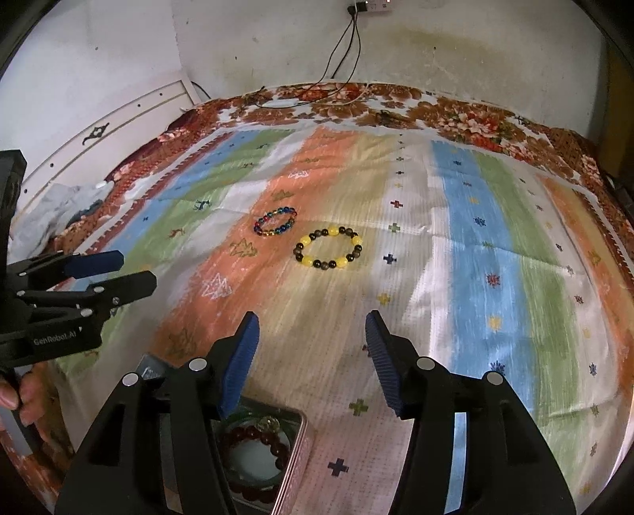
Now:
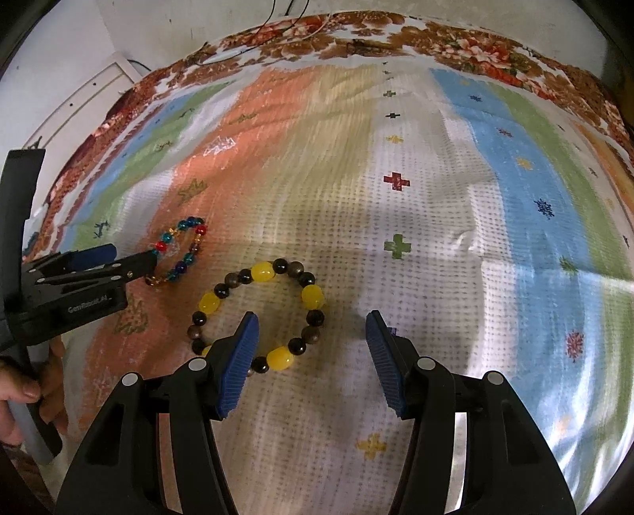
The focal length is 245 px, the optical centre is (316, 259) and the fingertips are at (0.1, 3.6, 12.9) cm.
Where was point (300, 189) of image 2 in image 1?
[349, 201]
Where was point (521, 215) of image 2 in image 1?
[461, 222]
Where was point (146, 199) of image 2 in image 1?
[246, 193]
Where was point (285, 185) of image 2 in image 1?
[341, 200]
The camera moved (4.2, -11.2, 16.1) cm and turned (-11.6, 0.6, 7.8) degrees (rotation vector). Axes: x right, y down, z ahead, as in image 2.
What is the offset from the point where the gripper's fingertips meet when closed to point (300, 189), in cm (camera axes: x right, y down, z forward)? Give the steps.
Match in image 1: (349, 201)
Lens distortion: small
Corrected for the turn = (349, 201) rotated by (11.6, -0.6, -7.8) degrees = (336, 141)
Parallax in y = 141 - 189 = -48 px
Pixels from centre = 141 - 259 = -118 px
Depth = (focal length * move down - pixels from centre * move ahead) / parallax = (245 * (-11.2) - (-118) * 16.1) / (-48) = (-2744 - (-1899.8)) / (-48) = -844.2 / (-48) = 17.6 cm
Right of the camera ~ -1.2 cm
Down from the camera ~ -5.2 cm
Offset = (right, down, depth) - fingertips = (-1.2, -5.2, 17.6) - (0.1, 3.6, 12.9) = (-1.3, -8.8, 4.7) cm
Would closing now pinch that exact spot? no
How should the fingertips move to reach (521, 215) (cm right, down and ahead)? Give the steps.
Match in image 1: (461, 222)
Lens distortion: too large to triangulate
Depth ~ 13.5 cm
Right of the camera ~ 15.7 cm
Down from the camera ~ -3.4 cm
Offset = (right, down, depth) - fingertips = (15.7, -3.4, 13.5) - (0.1, 3.6, 12.9) = (15.6, -7.0, 0.6) cm
Would closing now pinch that exact spot? no
